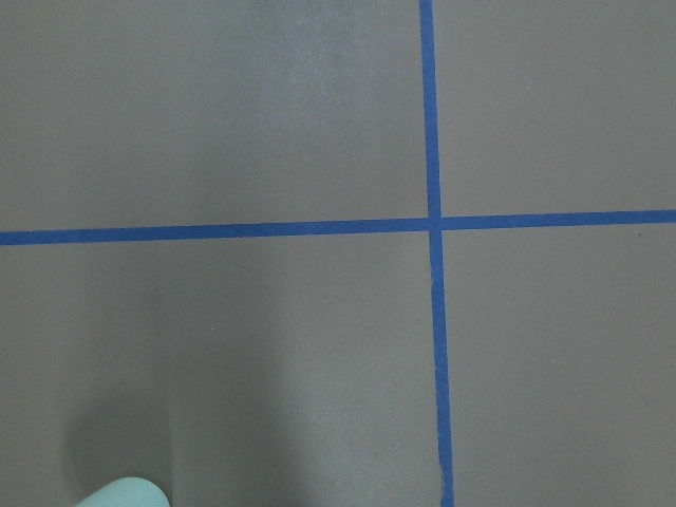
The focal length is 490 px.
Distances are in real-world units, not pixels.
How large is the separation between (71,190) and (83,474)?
0.207 meters

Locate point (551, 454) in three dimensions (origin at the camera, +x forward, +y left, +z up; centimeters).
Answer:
(36.6, -16.1, -15.3)

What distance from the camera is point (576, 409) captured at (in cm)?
36.8

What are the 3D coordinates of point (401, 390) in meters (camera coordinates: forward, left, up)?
(0.363, -0.047, -0.103)

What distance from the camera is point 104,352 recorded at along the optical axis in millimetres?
355

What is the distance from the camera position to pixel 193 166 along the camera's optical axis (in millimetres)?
362

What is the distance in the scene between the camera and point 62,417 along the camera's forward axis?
0.352m

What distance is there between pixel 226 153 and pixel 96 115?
10.0 cm

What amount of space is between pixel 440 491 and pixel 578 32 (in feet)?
1.202

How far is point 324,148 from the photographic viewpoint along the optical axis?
0.366m

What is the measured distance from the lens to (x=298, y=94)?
1.204 ft

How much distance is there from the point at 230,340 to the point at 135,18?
0.824 feet

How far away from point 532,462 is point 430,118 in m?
0.270

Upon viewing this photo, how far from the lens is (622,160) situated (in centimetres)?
37.5

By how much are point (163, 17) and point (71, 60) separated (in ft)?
0.247

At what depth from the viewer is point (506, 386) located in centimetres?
36.6

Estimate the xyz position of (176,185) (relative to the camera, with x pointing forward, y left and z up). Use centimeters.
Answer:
(36.1, 12.0, 4.9)

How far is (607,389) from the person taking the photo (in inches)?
14.54
